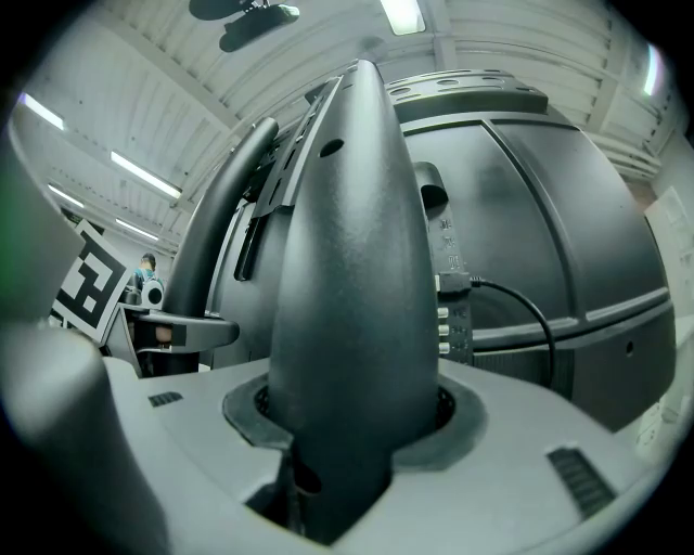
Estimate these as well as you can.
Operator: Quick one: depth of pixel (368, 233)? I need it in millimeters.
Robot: Maybe 65 millimeters.
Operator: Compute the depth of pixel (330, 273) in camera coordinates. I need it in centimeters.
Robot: 6.3 centimeters, roughly.
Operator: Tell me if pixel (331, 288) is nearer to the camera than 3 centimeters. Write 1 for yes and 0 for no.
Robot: 0
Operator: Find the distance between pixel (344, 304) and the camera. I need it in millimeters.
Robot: Close to 58 millimeters.
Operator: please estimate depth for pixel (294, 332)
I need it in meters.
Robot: 0.061 meters from the camera.
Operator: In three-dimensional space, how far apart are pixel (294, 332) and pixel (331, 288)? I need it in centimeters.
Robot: Straight line: 2.3 centimeters.
